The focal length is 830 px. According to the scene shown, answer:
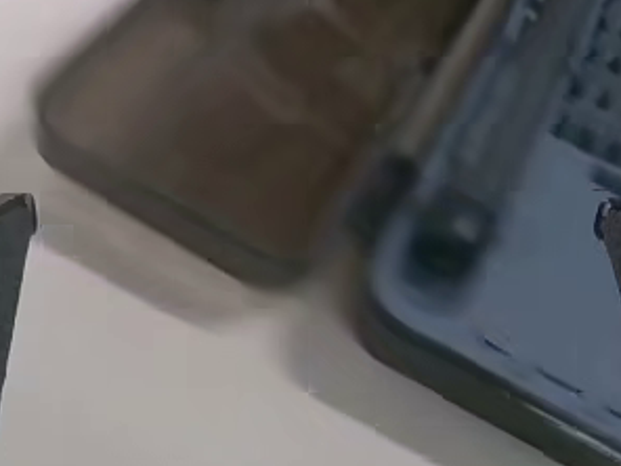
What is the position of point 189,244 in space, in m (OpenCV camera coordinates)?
(-0.029, 0.003, 0.199)

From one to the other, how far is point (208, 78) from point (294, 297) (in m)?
0.068

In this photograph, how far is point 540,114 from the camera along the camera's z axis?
0.750 ft

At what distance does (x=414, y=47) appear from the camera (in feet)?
0.813

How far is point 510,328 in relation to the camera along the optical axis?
0.638 ft

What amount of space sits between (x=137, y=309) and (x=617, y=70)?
0.156 metres

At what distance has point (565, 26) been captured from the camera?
24.5 cm

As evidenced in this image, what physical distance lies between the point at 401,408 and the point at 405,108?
0.086 m

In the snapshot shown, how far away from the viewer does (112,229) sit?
198 mm

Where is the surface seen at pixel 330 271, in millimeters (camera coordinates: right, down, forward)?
(4, 9, 204)

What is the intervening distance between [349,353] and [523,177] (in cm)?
6.7

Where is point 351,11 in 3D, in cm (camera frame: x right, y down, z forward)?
(1.2, -6.8, 25.2)

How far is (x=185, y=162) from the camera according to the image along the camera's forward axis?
209 mm

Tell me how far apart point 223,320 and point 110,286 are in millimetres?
27

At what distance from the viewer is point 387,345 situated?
191mm

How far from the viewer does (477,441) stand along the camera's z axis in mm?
189

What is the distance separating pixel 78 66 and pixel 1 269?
14.1cm

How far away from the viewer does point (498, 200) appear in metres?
0.208
